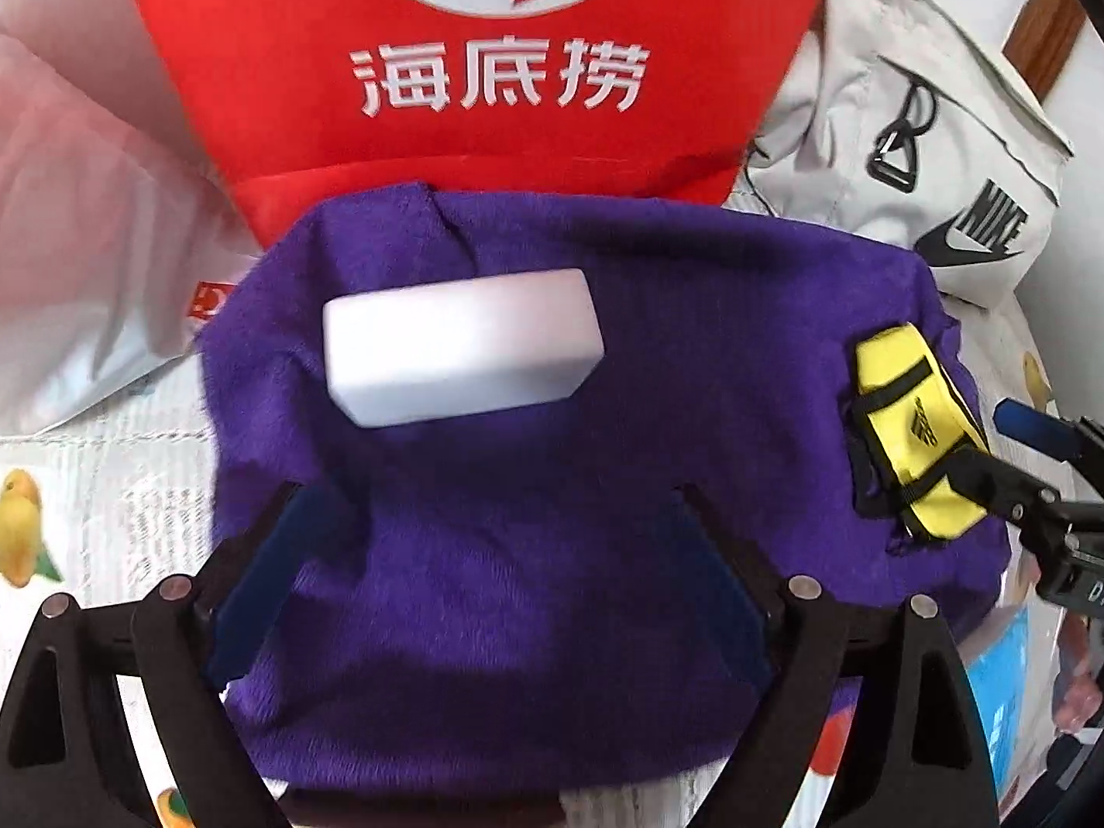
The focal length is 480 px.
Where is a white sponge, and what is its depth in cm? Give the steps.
Position in the image: (463, 345)
Edges: (324, 367), (600, 329)
Apparent size = √((600 - 324)² + (367 - 329)²) = 279 px
True size ≈ 8.1 cm
Distance from the camera = focal length × true size / apparent size = 480 × 8.1 / 279 = 13.9 cm
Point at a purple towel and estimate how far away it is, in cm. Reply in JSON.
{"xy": [576, 519], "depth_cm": 16.1}
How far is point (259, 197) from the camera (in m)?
0.173
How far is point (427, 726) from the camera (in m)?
0.120
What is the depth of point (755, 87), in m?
0.137
